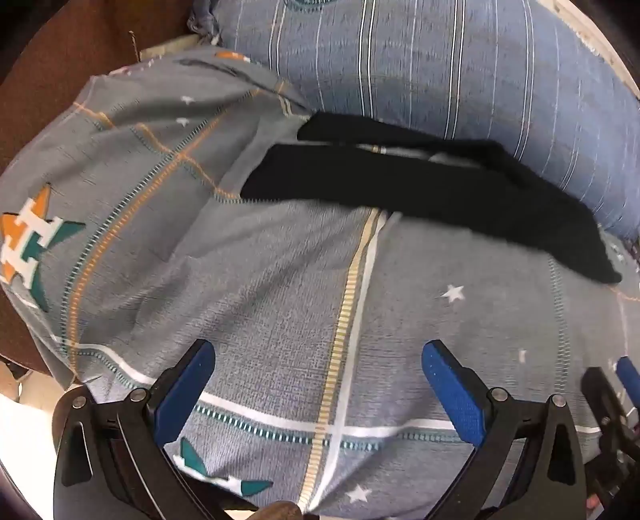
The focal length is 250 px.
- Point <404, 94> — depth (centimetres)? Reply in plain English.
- Relative to the camera, point <404, 94> sits at a depth of 31.9cm.
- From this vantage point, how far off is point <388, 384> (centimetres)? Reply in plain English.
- The estimated depth of point <388, 384> from the camera is 13.8cm.
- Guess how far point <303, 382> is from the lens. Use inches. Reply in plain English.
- The distance between the lens and point <303, 382> is 5.5in.
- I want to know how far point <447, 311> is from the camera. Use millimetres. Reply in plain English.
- Point <447, 311> is at a depth of 162mm.
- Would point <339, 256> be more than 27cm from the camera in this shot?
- nope
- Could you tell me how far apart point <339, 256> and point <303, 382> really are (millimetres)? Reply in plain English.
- The estimated distance from point <303, 382> to point <339, 256> is 96mm.
